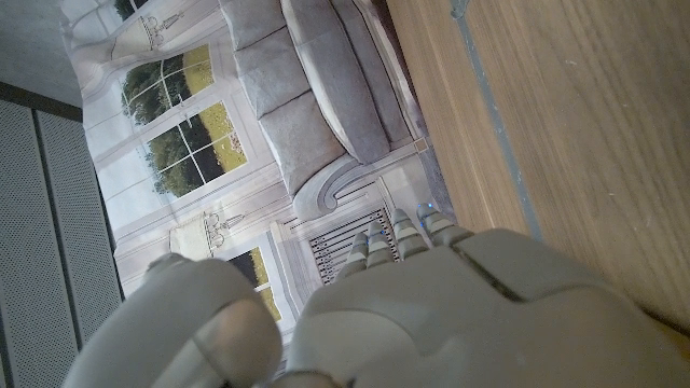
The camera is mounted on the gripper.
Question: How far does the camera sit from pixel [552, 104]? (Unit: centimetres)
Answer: about 18.5 cm

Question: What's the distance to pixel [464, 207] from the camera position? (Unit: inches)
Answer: about 17.3 in

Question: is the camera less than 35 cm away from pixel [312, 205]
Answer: no

